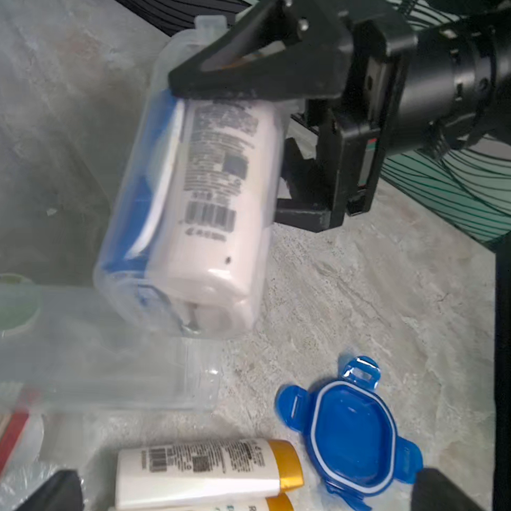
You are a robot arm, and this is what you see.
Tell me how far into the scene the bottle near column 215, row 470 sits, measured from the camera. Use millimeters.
227 millimeters
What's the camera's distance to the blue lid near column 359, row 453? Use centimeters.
28.8 centimeters
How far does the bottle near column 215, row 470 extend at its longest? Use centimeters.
11.8 centimeters
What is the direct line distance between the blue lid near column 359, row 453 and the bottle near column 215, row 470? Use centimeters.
12.9 centimeters
